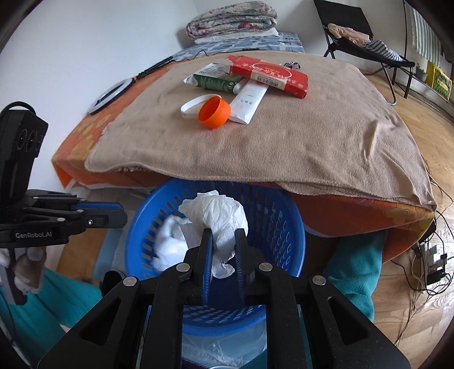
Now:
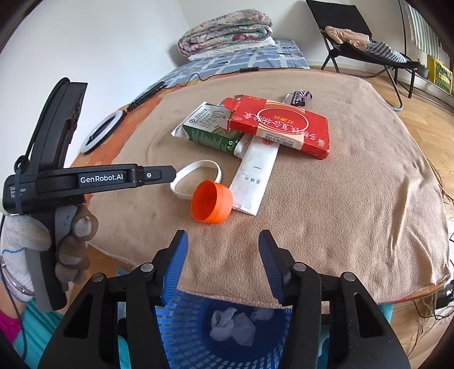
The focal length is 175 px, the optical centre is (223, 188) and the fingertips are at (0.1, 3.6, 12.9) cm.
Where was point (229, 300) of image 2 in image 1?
[224, 179]
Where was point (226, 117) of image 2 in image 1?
[229, 65]
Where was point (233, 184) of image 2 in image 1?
[231, 104]
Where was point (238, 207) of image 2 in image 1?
[235, 117]
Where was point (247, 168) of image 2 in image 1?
[242, 95]
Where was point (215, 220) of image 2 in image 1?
[215, 120]
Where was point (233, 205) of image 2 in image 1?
[230, 114]
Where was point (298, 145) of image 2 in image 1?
[282, 85]
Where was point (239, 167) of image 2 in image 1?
[236, 96]
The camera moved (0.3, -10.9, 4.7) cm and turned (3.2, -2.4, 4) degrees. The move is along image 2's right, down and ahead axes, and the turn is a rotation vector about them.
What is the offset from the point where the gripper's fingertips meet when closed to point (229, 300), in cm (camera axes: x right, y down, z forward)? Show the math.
Same point in image 1: (224, 179)
Lens distortion: too large to triangulate
Estimated depth: about 14.5 cm
Right of the camera: about 0.6 cm
Down from the camera: about 10.8 cm
Offset = (right, down, depth) - fingertips = (0.6, 10.8, 14.5) - (0.1, 3.6, 12.9) = (0.5, 7.2, 1.6) cm
Between the fingers? no
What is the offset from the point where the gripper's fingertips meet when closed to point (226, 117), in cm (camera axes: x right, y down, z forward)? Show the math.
Same point in image 1: (229, 65)
Lens distortion: too large to triangulate
Estimated depth: about 26.0 cm
Right of the camera: about 0.4 cm
Down from the camera: about -11.2 cm
Offset = (right, down, depth) - fingertips = (0.4, -11.2, 26.0) - (0.1, 3.6, 12.9) = (0.3, -14.8, 13.1) cm
Between the fingers? no
